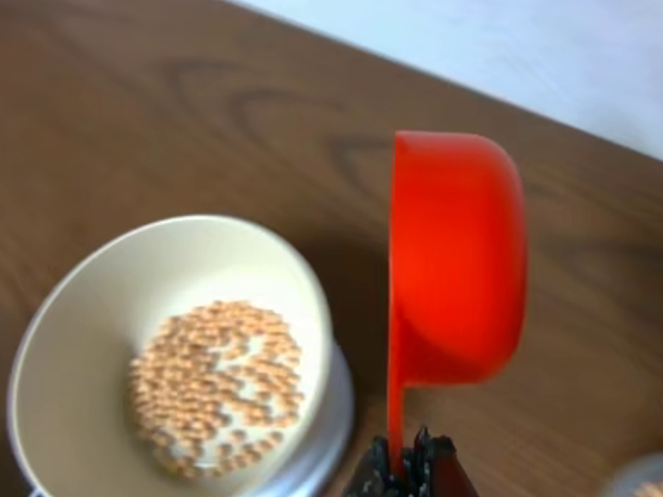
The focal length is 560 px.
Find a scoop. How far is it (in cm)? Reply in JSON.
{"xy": [457, 239], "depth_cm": 10.4}
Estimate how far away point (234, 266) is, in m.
0.333
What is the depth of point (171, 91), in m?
0.507
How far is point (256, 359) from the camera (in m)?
0.335
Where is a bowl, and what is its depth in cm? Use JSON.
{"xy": [184, 262], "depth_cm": 33.6}
